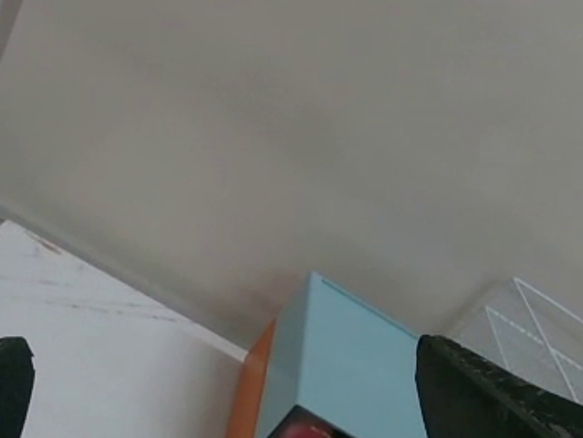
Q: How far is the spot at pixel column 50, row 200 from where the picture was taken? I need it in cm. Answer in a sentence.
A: The camera sees the spot at pixel column 50, row 200 at a depth of 75.7 centimetres.
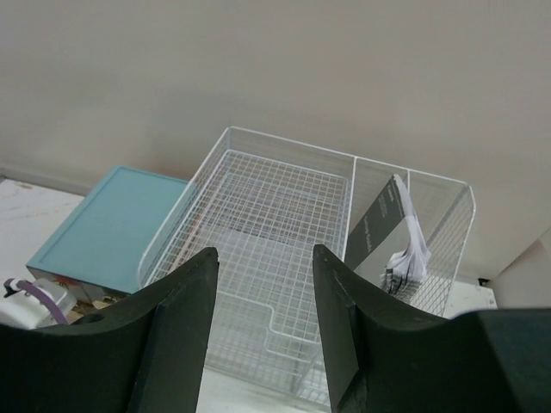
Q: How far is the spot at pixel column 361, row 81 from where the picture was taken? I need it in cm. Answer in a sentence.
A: The camera sees the spot at pixel column 361, row 81 at a depth of 47.1 centimetres.
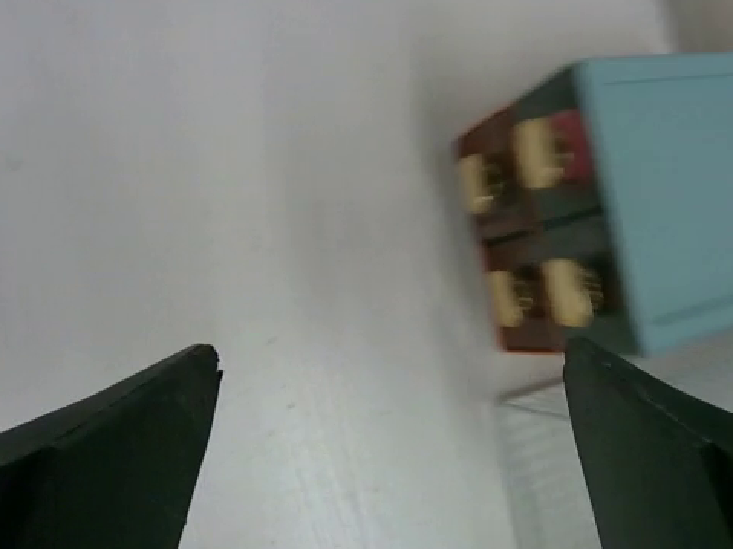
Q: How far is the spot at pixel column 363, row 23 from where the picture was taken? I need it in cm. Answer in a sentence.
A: The camera sees the spot at pixel column 363, row 23 at a depth of 43.6 centimetres.
